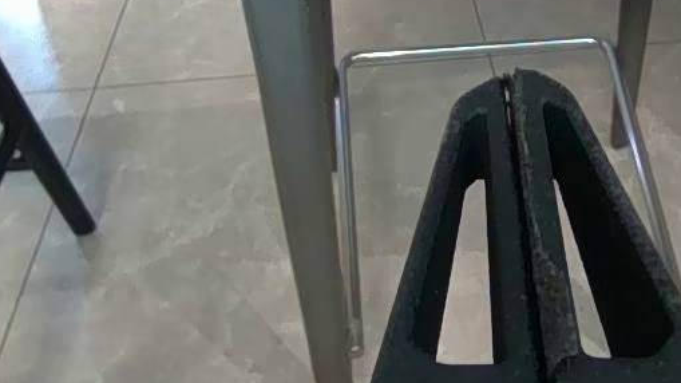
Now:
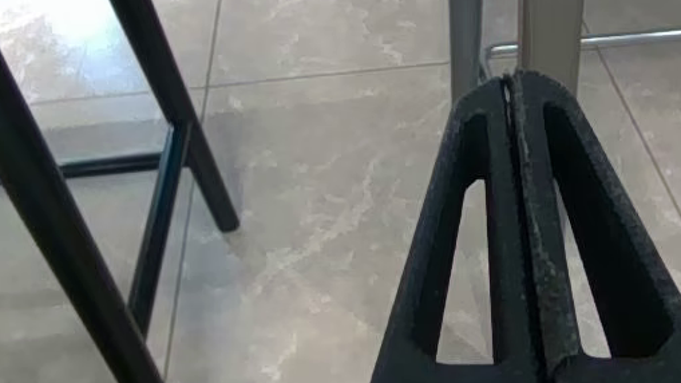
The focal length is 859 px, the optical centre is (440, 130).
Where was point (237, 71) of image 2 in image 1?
[127, 73]
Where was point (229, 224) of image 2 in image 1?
[83, 227]
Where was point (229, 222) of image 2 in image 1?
[83, 226]
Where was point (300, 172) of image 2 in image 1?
[166, 176]
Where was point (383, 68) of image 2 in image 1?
hidden
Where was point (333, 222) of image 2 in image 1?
[188, 228]
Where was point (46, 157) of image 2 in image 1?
out of view
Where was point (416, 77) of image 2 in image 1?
hidden
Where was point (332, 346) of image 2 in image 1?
[160, 353]
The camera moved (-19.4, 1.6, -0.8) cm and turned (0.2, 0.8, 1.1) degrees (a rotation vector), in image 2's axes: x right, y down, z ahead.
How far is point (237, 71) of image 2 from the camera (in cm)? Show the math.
In image 1: (127, 73)
Lens distortion: small
Without the rotation = (127, 73) rotated by (-0.2, -0.8, -1.1) degrees = (112, 82)
Disparity in x = 112 - 237 = -125 px
Pixels from centre = 112 - 440 = -328 px
Depth = (focal length * move right - pixels from centre * move ahead) / disparity = (859 * (-19.4) - (-328) * (-0.8)) / (-125) = (-16664.6 - 262.4) / (-125) = -16927 / (-125) = 135.4 cm
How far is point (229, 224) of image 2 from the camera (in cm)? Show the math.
In image 1: (83, 227)
Lens distortion: small
Without the rotation = (83, 227) rotated by (-0.2, -0.8, -1.1) degrees = (71, 238)
Disparity in x = 71 - 229 = -158 px
Pixels from centre = 71 - 440 = -369 px
Depth = (focal length * move right - pixels from centre * move ahead) / disparity = (859 * (-19.4) - (-369) * (-0.8)) / (-158) = (-16664.6 - 295.2) / (-158) = -16959.8 / (-158) = 107.3 cm
